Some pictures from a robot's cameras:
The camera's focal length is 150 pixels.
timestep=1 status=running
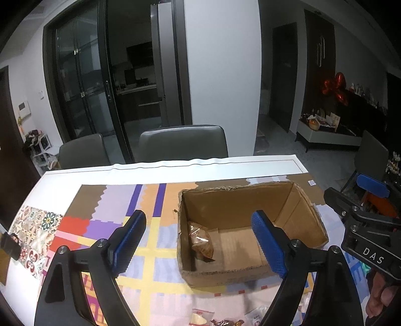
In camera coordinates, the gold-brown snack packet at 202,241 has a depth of 0.283 meters.
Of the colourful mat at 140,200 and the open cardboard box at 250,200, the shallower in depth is the open cardboard box.
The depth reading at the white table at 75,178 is 0.566 meters.
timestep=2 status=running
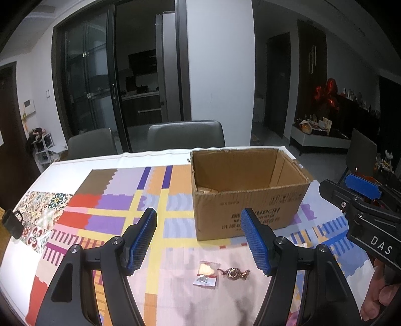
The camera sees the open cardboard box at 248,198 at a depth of 0.247 meters.
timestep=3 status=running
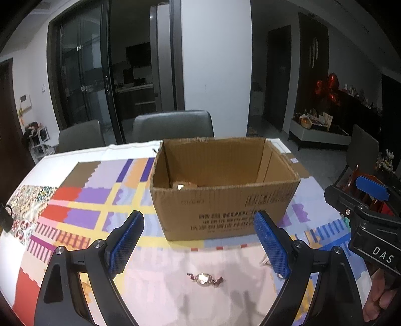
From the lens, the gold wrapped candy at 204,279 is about 0.214 meters away.
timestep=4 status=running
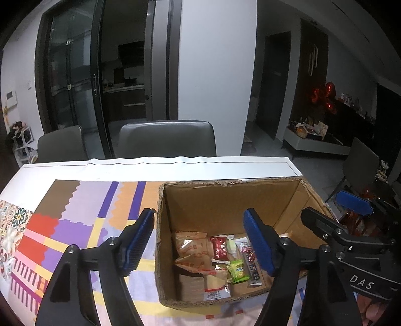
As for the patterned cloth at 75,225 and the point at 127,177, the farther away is the point at 127,177.
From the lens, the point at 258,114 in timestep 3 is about 3.234 meters away.
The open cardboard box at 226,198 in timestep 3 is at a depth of 0.211 meters.
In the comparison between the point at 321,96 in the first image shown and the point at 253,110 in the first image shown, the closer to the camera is the point at 253,110 in the first image shown.
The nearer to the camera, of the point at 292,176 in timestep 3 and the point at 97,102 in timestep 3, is the point at 292,176 in timestep 3.
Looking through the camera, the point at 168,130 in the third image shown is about 0.671 meters away.
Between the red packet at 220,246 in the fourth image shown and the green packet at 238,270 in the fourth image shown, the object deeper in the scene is the red packet.
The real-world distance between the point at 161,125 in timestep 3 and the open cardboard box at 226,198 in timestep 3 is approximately 0.555 meters.
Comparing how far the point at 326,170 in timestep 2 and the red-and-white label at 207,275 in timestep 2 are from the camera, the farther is the point at 326,170 in timestep 2.
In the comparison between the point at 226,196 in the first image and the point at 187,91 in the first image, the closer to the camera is the point at 226,196 in the first image.
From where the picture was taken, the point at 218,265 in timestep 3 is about 0.247 meters away.
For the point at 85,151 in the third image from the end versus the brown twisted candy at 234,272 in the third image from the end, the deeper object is the point at 85,151 in the third image from the end.
